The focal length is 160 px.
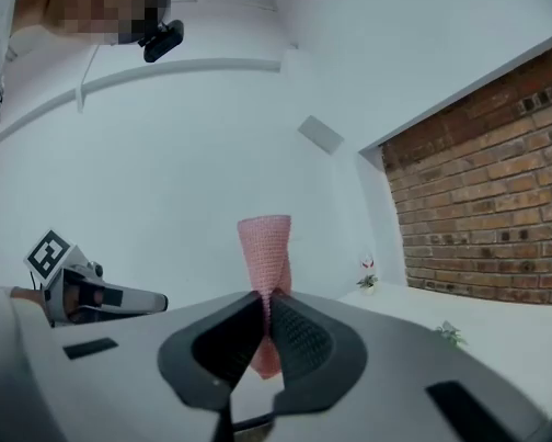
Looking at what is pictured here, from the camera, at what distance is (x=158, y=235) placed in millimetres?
583

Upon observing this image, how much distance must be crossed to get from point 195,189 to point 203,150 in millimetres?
185

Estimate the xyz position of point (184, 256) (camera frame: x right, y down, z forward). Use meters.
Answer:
(-0.368, 0.147, 0.612)

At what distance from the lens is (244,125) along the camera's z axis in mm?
747

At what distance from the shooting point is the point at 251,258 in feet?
0.353

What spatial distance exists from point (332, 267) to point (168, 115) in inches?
44.21

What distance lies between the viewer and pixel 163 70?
603mm

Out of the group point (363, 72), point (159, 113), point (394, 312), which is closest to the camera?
point (394, 312)

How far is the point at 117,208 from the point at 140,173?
0.182m

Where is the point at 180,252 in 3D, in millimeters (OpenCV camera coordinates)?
(-385, 133, 607)

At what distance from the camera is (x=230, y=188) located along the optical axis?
0.698 m

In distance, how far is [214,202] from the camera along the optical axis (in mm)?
671

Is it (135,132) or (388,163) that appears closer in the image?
(135,132)

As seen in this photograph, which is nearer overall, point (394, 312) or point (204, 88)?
point (394, 312)

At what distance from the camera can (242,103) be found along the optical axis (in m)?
0.754

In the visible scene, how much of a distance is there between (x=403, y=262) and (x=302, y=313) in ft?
3.269

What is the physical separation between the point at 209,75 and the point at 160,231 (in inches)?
35.15

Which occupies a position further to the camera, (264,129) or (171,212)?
(264,129)

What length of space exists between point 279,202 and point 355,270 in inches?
22.48

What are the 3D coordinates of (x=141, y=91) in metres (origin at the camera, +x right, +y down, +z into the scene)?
(-0.711, -0.686, 0.577)

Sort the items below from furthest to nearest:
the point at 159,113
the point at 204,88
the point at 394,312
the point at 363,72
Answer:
the point at 204,88, the point at 159,113, the point at 363,72, the point at 394,312

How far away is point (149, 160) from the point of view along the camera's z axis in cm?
58.7

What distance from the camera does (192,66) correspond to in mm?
654
